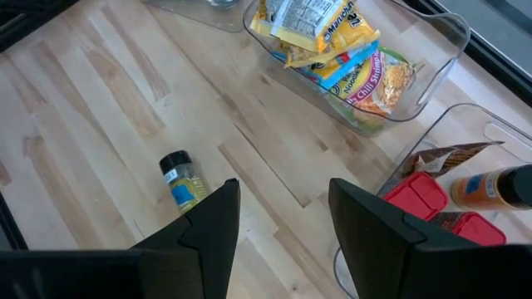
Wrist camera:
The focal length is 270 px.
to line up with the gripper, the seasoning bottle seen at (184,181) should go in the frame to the right.
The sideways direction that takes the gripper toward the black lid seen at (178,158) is left.
